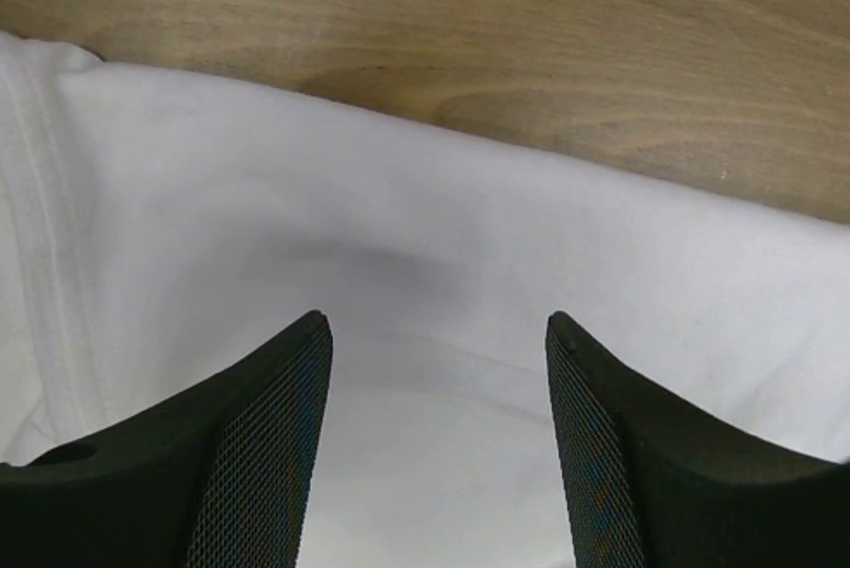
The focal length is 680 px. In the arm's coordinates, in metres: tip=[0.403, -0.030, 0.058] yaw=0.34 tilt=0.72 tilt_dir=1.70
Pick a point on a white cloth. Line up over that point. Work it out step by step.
White cloth: at (123, 225)
Going straight down, the gripper lands at: (413, 284)
Gap right in the picture ≈ -0.075 m
Gap up in the picture ≈ 0.019 m
Picture right, in the arm's axes = (cos(yaw), sin(yaw)) = (cos(0.34), sin(0.34)) = (0.943, 0.333)
Picture up, in the arm's axes = (-sin(yaw), cos(yaw)) = (-0.333, 0.943)
Move = gap right × picture right + gap up × picture up = -0.075 × (0.943, 0.333) + 0.019 × (-0.333, 0.943) = (-0.077, -0.007) m
Target = tip + move = (0.403, -0.030) + (-0.077, -0.007) = (0.326, -0.037) m
Length of the move = √((-0.077)² + (-0.007)²) = 0.077 m
Lined up already (within 0.02 m)? 0.077 ≥ 0.02, so no
